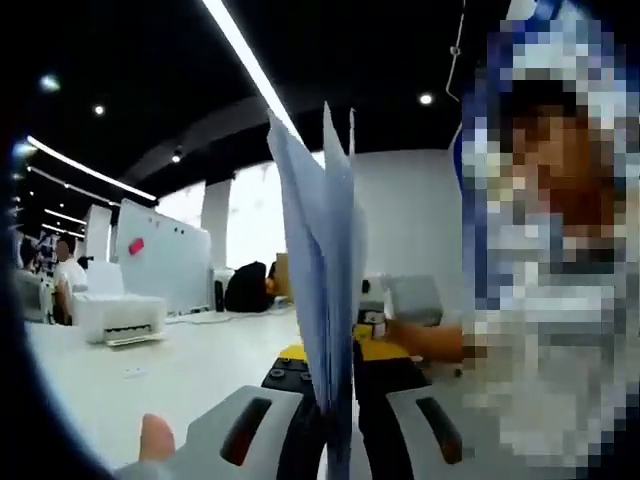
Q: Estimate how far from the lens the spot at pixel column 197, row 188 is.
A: The depth of the spot at pixel column 197, row 188 is 10.5 feet.
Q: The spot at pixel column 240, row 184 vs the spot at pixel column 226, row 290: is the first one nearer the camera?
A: no
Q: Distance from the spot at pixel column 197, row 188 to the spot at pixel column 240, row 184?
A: The spot at pixel column 240, row 184 and the spot at pixel column 197, row 188 sit about 3.6 feet from each other.
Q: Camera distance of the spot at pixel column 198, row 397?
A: The estimated depth of the spot at pixel column 198, row 397 from the camera is 0.8 feet.
